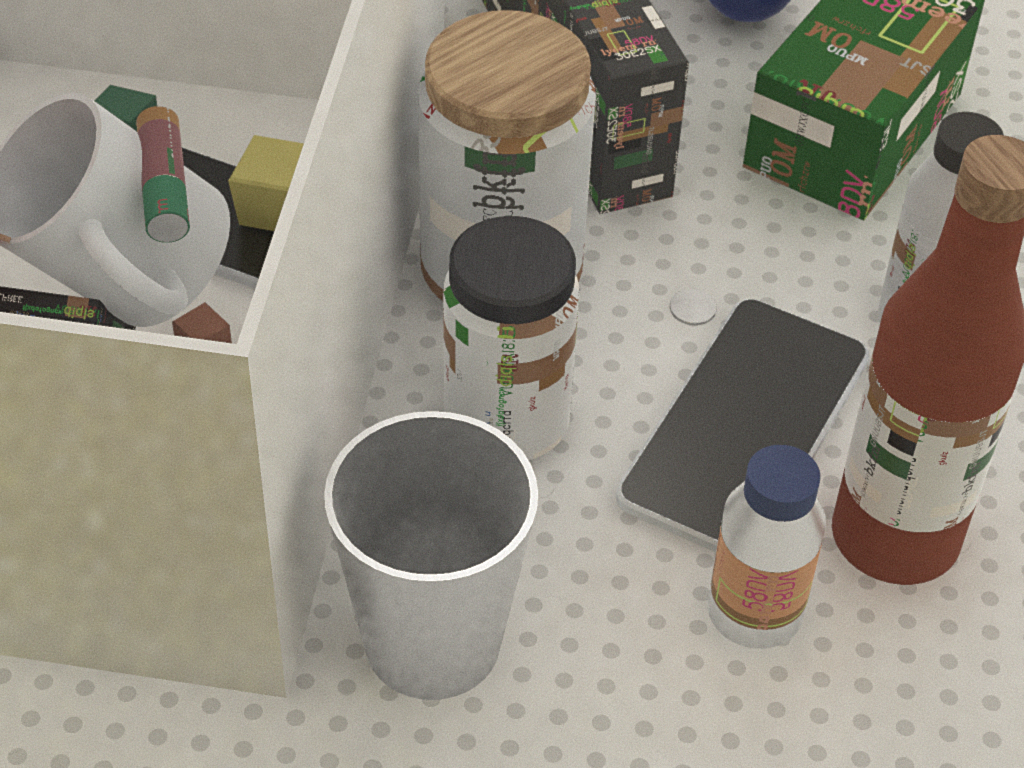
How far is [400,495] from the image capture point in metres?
0.84

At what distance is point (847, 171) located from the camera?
3.378 ft

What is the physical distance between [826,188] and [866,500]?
237 millimetres

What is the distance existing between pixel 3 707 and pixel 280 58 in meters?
0.40

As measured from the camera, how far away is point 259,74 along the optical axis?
1.09m

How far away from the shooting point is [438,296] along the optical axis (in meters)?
0.99

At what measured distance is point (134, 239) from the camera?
2.753 feet

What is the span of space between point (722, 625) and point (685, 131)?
0.33 meters

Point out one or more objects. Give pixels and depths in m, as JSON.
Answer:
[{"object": "bottle", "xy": [939, 382], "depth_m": 0.791}]

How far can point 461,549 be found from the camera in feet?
2.83

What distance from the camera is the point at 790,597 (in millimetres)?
844

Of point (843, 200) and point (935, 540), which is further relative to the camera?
point (843, 200)

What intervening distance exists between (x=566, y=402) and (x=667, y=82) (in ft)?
0.59

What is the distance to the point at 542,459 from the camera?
0.94 meters

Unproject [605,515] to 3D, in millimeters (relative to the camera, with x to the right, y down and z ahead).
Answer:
(43, 61, 916)

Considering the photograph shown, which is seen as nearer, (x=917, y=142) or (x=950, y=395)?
(x=950, y=395)

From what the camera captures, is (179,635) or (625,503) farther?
(625,503)

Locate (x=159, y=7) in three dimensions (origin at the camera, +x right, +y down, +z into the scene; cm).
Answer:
(-18.9, -20.2, 106.2)
